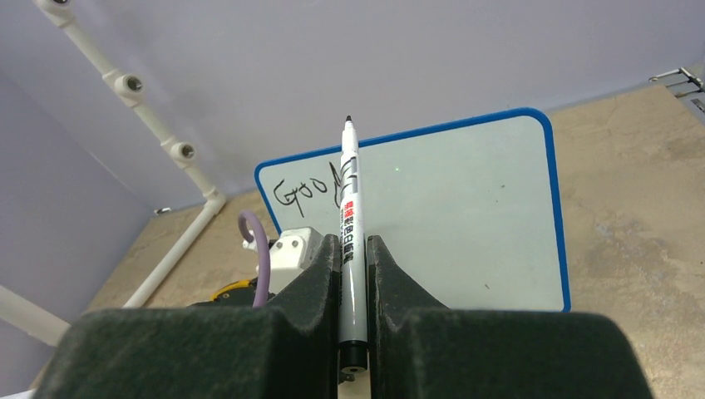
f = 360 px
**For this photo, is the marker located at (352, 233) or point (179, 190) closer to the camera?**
The marker located at (352, 233) is closest.

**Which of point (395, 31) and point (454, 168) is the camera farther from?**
Looks like point (395, 31).

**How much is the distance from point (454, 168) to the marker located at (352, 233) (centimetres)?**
Around 18.0 cm, point to point.

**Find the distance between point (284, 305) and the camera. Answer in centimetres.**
Close to 8.3 cm.

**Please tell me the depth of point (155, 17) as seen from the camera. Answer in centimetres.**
About 61.1 cm from the camera.

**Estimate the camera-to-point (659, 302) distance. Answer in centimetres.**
Approximately 33.7 cm.

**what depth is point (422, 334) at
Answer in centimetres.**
3.5 cm or so.

